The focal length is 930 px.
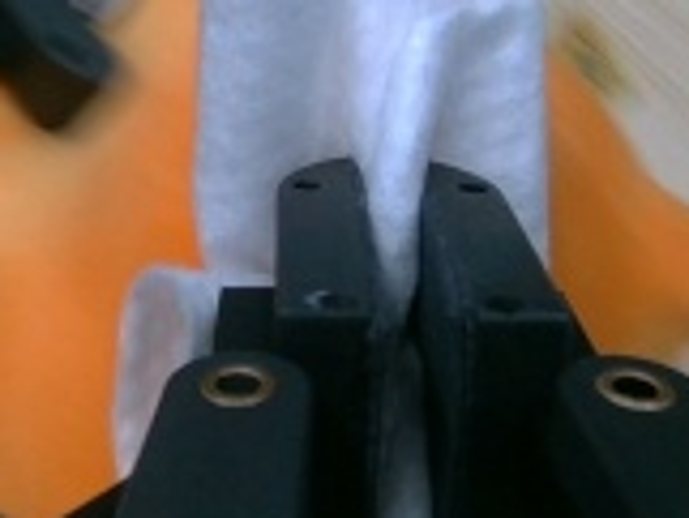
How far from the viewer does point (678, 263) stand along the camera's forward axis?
12.8 cm

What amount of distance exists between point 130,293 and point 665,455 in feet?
0.19

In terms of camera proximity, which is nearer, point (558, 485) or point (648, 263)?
point (558, 485)

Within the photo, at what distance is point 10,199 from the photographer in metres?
0.12

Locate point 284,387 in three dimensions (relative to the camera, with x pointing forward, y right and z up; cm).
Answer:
(7.0, -0.5, -0.9)

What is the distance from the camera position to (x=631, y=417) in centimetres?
6.8

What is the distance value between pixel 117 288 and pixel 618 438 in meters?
0.06

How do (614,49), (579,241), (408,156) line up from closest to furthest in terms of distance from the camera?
1. (408,156)
2. (579,241)
3. (614,49)

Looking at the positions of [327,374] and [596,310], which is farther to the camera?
[596,310]

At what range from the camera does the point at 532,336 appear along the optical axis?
0.07m

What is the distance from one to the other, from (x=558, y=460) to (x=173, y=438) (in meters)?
0.03

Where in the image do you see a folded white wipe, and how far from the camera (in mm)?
(374, 74), 103 mm

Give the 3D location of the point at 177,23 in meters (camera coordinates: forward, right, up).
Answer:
(0.137, -0.025, 0.036)

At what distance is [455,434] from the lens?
77 millimetres

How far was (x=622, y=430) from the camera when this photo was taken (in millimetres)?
66

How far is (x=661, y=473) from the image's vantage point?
62 mm

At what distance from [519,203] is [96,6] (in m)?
0.08

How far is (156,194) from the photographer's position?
0.11 metres
